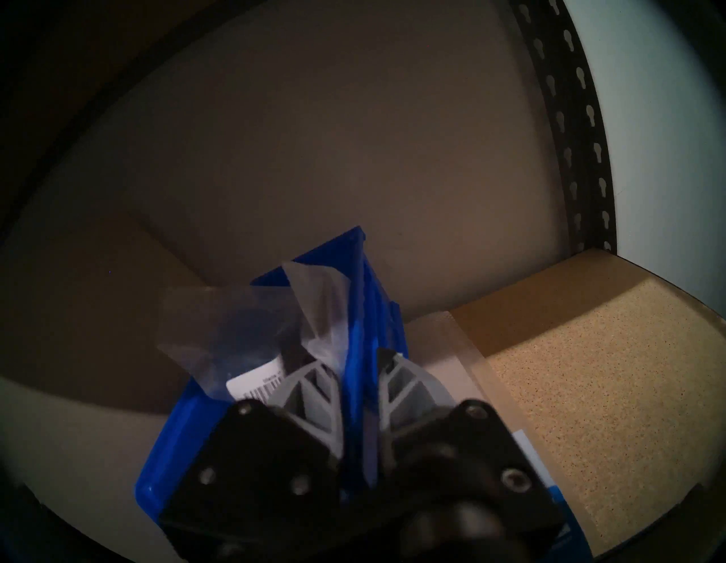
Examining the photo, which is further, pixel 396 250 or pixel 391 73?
pixel 396 250

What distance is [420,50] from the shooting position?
0.22m

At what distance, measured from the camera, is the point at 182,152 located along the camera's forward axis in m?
0.24

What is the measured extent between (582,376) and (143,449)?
0.29 metres

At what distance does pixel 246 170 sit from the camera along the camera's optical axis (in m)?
0.25

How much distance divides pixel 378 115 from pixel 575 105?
0.649 feet

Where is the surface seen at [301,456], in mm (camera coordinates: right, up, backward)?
(-14, -42, -62)

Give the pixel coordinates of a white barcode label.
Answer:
(255, 388)

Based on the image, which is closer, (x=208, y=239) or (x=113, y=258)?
(x=113, y=258)

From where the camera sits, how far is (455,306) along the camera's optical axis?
335 millimetres

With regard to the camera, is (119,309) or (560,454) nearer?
(560,454)

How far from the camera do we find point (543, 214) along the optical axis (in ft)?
0.97

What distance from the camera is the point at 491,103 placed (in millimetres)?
246

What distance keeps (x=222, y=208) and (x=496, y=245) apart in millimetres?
298

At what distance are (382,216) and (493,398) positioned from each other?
19.5 centimetres

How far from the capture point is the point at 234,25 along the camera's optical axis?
19.5 cm

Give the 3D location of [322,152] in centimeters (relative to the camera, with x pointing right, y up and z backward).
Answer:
(-3.6, 12.0, -25.3)

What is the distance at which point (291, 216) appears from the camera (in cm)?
27.5
